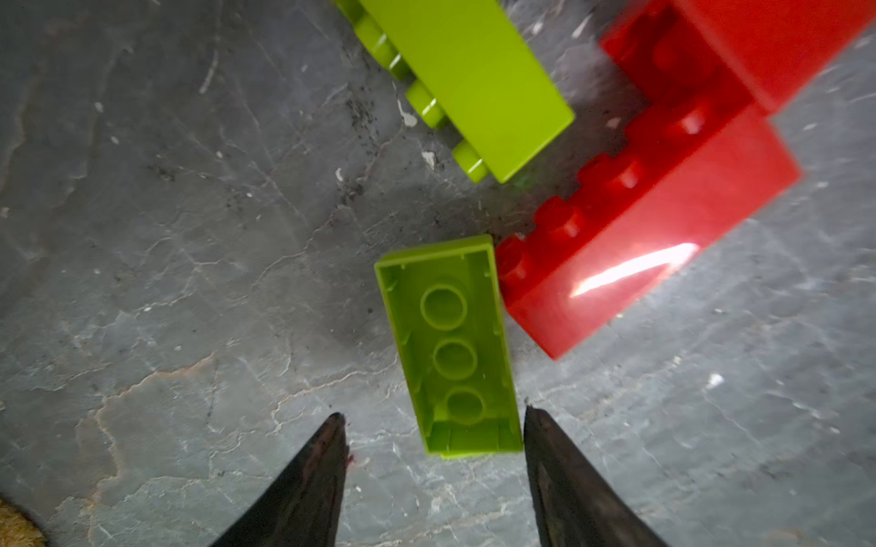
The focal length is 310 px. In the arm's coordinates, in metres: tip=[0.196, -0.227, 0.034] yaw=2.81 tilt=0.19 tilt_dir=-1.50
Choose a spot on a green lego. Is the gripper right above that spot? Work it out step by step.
Green lego: at (439, 286)
Spot straight below the gripper: (439, 413)
Gap right in the image: about 0.001 m
Gap up in the image: about 0.045 m
Image right, in the arm's axes = (cos(yaw), sin(yaw)) = (cos(2.81), sin(2.81)) = (-0.946, 0.326)
Image up, in the arm's axes = (-sin(yaw), cos(yaw)) = (-0.326, -0.946)
Move = gap right * image right + gap up * image up = 0.001 * (-0.946, 0.326) + 0.045 * (-0.326, -0.946) = (-0.016, -0.042) m
Target = tip + move = (0.196, -0.227) + (-0.016, -0.042) = (0.180, -0.269) m
Distance to move = sqrt((-0.016)^2 + (-0.042)^2) = 0.045 m
Lined up (within 0.02 m)? 0.045 >= 0.02, so no
